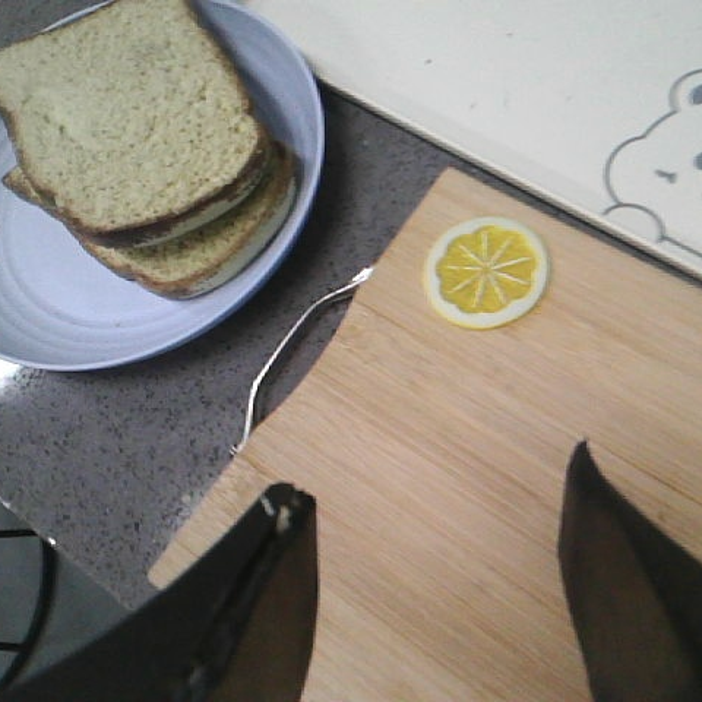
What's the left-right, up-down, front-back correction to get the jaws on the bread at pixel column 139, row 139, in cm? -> Left: 13.6 cm, up: 3.7 cm, forward: 25.2 cm
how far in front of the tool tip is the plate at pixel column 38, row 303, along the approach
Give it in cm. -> Approximately 26.8 cm
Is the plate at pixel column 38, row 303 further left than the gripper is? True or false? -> True
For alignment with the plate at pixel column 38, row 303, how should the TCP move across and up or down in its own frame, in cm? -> Left: 20.7 cm, down: 4.9 cm
